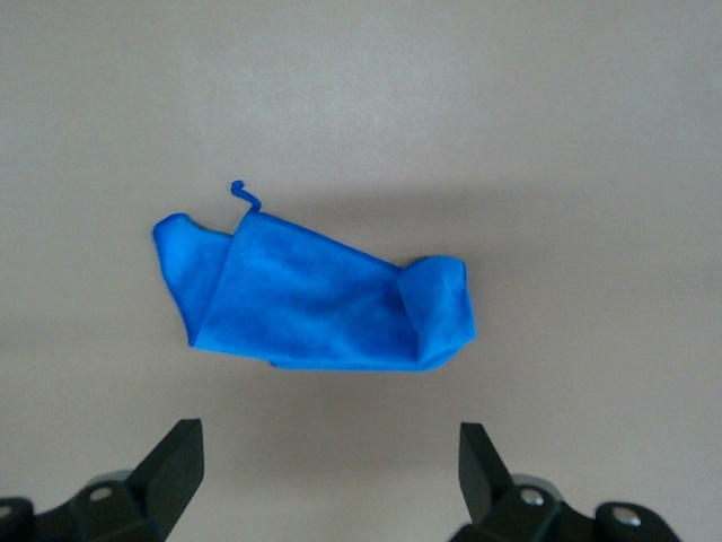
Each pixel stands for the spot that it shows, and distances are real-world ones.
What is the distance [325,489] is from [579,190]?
0.41m

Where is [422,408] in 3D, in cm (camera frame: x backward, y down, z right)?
(-46.0, 14.3, 6.2)

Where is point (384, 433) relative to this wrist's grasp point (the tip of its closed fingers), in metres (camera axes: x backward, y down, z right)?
(-0.303, 0.112, 0.032)

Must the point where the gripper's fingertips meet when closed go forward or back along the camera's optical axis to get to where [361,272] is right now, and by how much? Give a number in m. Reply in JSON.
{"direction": "forward", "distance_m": 0.250}

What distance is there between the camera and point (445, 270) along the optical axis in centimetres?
39.6

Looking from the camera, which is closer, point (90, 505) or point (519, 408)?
point (90, 505)

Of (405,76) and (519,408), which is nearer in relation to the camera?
(405,76)

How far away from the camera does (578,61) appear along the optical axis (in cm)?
37.0

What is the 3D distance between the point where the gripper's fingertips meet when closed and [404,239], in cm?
26.9

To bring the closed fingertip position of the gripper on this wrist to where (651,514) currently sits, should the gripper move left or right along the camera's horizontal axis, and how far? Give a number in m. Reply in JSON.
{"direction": "right", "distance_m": 0.074}

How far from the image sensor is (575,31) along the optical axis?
1.193 feet

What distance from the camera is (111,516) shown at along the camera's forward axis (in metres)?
0.10

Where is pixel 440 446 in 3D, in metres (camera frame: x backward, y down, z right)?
(-0.472, 0.189, 0.083)

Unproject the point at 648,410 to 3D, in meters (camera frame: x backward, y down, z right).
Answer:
(-0.464, 0.148, 0.305)

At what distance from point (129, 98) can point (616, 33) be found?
1.372 ft

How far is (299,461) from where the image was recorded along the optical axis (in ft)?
1.55

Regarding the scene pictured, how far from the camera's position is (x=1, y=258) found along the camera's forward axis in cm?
40.7

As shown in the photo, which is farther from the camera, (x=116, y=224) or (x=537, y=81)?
(x=116, y=224)

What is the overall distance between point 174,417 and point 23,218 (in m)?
0.24

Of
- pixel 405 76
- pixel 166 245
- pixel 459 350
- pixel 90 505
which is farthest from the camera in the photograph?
pixel 459 350

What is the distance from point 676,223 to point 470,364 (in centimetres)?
23.7

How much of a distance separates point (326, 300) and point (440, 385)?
15.2cm

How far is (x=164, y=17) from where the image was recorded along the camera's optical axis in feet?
1.17

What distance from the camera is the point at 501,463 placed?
0.12 meters

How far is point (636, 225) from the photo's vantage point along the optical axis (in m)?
0.41

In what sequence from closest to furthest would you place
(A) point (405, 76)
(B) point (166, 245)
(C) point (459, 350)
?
1. (A) point (405, 76)
2. (B) point (166, 245)
3. (C) point (459, 350)

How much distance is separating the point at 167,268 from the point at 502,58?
13.77 inches
